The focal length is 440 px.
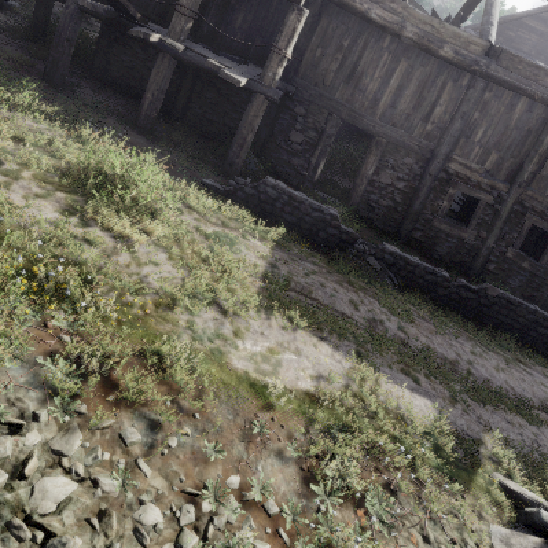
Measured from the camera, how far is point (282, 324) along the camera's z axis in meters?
6.29

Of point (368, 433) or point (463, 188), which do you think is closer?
point (368, 433)

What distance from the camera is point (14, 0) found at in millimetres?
15093

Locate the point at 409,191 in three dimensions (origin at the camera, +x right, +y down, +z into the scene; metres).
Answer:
(3.99, -2.43, 12.40)

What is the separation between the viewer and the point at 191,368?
5044mm

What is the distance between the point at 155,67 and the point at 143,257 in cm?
606

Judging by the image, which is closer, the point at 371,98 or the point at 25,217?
the point at 25,217

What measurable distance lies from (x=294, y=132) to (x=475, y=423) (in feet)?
29.2

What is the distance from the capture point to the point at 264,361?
553 centimetres

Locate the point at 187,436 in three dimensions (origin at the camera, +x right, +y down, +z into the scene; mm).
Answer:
(-786, 1491, 4301)

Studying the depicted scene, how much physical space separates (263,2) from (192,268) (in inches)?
333

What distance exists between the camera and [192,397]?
4717 millimetres

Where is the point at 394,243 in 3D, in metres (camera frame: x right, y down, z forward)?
(3.52, -0.90, 12.41)

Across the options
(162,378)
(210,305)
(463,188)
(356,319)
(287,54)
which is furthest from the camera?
(463,188)

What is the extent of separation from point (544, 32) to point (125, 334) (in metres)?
31.9

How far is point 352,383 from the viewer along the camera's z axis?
5876 millimetres

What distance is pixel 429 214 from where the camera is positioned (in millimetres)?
12584

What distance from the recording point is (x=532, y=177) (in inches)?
464

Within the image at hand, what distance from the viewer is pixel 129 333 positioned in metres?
5.01

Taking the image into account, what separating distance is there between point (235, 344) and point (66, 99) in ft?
25.8

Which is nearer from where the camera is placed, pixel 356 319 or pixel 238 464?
pixel 238 464

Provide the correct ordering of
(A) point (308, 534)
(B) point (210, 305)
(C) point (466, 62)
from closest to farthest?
(A) point (308, 534) → (B) point (210, 305) → (C) point (466, 62)

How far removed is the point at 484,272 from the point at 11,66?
13593mm
